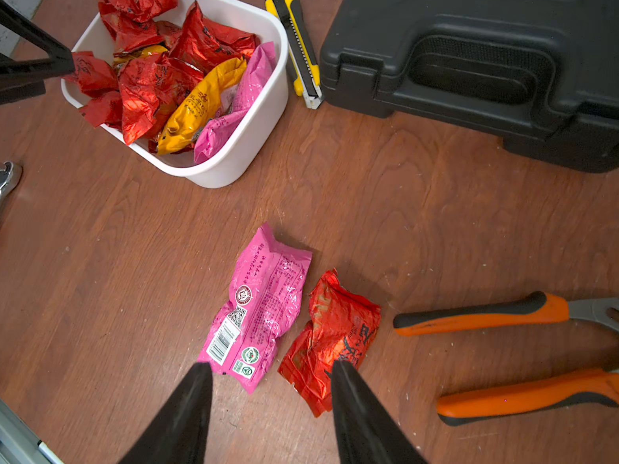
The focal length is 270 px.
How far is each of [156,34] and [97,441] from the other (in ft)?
1.279

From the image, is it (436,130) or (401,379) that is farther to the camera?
(436,130)

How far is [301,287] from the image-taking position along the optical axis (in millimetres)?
220

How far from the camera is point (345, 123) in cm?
26.9

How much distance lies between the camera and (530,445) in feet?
0.668

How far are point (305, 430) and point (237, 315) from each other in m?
0.103

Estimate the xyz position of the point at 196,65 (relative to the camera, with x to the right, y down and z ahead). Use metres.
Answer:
(-0.117, -0.160, 0.257)

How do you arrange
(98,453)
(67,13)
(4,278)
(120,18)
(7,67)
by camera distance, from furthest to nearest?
(67,13)
(4,278)
(120,18)
(98,453)
(7,67)

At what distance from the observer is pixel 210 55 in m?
0.254

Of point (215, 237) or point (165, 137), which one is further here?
point (215, 237)

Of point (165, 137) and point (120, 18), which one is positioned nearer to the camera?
point (165, 137)

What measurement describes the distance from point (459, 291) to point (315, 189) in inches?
5.59

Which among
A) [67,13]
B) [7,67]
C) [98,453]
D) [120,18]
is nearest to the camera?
[7,67]

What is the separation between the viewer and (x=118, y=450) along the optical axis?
0.231 m

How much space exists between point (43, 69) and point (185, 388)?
0.848 feet

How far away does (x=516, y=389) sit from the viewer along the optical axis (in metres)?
0.199

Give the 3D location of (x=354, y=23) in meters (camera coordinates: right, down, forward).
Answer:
(0.034, -0.154, 0.214)

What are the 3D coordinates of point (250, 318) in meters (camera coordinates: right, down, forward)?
(-0.047, 0.063, 0.204)

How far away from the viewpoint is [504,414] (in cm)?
19.5

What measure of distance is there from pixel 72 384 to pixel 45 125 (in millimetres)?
331

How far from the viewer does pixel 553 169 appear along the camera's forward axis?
239 mm

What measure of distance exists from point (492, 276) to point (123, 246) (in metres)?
0.353

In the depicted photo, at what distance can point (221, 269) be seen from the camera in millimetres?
254
